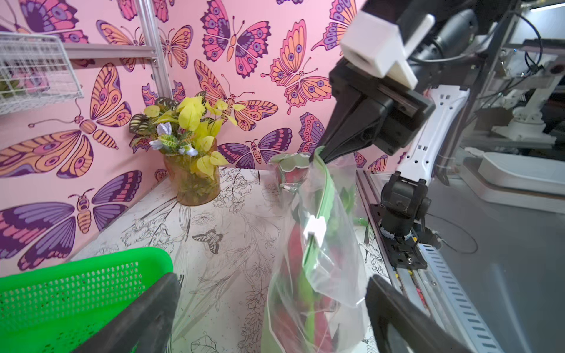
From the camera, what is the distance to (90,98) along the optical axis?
1.699ft

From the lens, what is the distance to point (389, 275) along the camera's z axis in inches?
16.36

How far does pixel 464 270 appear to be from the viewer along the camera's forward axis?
0.421 metres

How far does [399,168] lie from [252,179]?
47.0cm

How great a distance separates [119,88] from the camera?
0.596 meters

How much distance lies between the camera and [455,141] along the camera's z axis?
63.8 cm

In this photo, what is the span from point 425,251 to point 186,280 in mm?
539

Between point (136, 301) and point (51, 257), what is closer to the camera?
point (136, 301)

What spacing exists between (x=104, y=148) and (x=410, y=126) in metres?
0.712

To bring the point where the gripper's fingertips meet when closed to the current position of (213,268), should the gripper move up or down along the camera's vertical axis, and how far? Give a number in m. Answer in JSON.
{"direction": "down", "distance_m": 0.145}

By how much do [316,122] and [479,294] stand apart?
570 millimetres

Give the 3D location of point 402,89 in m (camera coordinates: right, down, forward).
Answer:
(0.120, -0.072, 0.183)

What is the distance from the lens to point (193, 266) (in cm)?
43.7

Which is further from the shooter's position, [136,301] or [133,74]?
[133,74]

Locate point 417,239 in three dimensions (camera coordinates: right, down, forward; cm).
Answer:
(33.4, 14.4, 45.7)

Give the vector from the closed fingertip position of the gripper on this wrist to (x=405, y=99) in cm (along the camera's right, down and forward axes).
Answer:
(12.3, -11.4, 8.8)

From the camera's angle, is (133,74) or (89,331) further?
(133,74)

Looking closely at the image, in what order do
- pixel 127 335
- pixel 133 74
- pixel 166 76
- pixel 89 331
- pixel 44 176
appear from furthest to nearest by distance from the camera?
pixel 166 76 → pixel 133 74 → pixel 44 176 → pixel 89 331 → pixel 127 335

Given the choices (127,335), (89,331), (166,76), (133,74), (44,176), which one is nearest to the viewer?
(127,335)

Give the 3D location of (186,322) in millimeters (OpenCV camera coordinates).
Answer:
(-150, 244, 345)

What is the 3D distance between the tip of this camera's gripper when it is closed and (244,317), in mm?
321

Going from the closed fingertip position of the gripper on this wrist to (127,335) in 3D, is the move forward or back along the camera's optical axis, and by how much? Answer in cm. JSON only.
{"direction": "back", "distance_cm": 3.6}

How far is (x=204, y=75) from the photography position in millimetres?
712

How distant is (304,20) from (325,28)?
0.213 feet

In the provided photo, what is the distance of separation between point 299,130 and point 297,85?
150 millimetres

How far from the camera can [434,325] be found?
0.217 ft

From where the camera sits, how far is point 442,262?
17.24 inches
